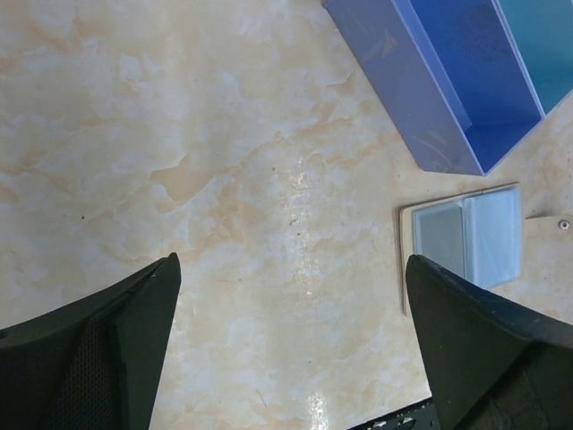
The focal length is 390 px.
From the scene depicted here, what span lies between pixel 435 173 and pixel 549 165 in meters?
0.157

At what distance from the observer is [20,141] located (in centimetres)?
23.7

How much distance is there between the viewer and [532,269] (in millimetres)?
422

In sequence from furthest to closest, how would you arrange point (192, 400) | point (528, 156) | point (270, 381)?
point (528, 156) > point (270, 381) > point (192, 400)

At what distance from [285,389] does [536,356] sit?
28.7 centimetres

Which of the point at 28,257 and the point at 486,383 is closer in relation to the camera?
the point at 486,383

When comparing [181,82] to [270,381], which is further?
[270,381]

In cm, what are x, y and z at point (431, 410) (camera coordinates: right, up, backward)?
(14.8, -19.9, -38.9)

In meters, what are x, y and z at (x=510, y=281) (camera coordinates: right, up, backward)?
(0.242, -0.072, -0.410)

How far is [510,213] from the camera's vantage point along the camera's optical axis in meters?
0.387

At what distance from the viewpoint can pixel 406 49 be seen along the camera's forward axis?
26.5cm

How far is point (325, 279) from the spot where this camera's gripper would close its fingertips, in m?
0.184

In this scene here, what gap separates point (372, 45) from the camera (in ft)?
0.946

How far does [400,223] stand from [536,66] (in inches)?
7.28

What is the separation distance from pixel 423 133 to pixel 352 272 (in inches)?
5.13

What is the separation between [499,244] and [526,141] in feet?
0.369

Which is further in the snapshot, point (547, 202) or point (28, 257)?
point (547, 202)

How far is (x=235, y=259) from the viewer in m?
0.296

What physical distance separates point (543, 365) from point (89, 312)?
0.310ft

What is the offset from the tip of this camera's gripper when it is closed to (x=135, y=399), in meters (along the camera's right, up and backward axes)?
(-0.044, -0.032, 0.042)

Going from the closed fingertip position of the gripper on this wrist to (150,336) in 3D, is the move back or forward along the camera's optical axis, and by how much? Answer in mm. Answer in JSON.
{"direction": "back", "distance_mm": 30}

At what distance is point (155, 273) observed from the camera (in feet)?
0.406

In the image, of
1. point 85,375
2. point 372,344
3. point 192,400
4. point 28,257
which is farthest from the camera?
point 372,344

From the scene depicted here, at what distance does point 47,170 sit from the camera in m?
0.244

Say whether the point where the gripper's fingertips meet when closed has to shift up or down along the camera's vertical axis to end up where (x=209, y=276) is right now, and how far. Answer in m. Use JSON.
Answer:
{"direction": "down", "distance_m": 0.026}

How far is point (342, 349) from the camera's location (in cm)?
34.1

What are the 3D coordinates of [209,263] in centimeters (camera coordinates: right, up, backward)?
(-5.8, -3.6, -28.9)
